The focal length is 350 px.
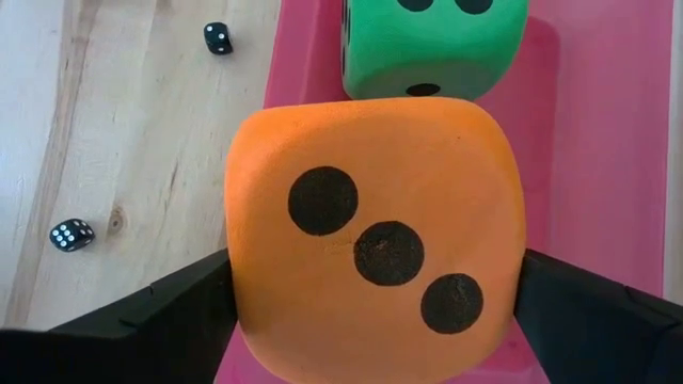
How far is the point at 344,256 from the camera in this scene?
0.283 ft

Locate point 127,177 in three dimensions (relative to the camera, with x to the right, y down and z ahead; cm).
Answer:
(-12.9, -1.0, 20.4)

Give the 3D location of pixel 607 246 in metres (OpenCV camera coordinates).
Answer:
(0.140, 0.028, 0.182)

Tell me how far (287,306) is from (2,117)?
0.231 m

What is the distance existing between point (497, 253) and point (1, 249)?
0.258m

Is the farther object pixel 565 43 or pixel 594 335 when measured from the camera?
pixel 565 43

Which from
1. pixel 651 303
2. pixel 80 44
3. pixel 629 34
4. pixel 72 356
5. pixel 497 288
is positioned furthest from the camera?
pixel 80 44

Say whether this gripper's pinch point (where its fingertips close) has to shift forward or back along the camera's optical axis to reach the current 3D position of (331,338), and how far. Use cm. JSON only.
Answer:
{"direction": "back", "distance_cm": 2.0}

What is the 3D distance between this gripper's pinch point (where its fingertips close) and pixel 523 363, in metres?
0.162

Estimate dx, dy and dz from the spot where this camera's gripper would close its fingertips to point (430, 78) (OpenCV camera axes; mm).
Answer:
(31, -75, 55)

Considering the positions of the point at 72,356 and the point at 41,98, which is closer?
the point at 72,356

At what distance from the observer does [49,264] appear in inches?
7.71

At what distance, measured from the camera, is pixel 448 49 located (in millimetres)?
145

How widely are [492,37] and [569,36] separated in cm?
12.3

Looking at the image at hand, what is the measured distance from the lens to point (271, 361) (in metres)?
0.091

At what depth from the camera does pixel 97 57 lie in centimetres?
21.0

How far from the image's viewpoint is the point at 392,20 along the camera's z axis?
14.2 centimetres

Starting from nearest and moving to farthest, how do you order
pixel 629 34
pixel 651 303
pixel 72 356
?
pixel 72 356
pixel 651 303
pixel 629 34

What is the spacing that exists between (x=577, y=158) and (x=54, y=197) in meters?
0.312

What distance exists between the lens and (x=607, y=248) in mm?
182

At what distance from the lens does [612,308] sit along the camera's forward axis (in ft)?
0.218

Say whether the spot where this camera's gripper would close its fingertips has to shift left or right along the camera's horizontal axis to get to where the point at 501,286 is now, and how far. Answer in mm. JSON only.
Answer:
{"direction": "right", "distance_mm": 30}

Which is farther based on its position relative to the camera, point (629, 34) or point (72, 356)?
point (629, 34)

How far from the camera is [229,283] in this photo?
0.091m

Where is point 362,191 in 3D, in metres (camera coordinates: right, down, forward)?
(0.004, -0.001, 0.084)

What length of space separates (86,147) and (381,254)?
8.08 inches

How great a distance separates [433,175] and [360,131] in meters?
0.021
